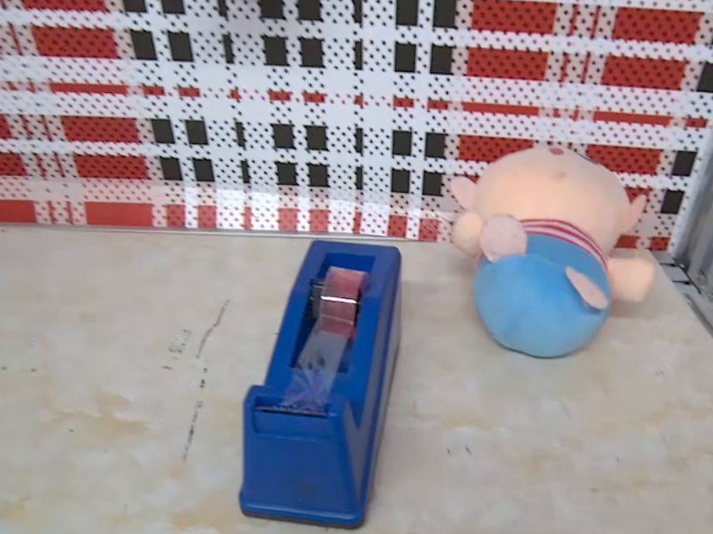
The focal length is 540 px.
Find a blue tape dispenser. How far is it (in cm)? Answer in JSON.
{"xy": [318, 407], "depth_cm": 23.3}
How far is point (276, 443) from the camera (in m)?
0.238
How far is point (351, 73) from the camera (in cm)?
47.0
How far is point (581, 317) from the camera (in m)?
0.337
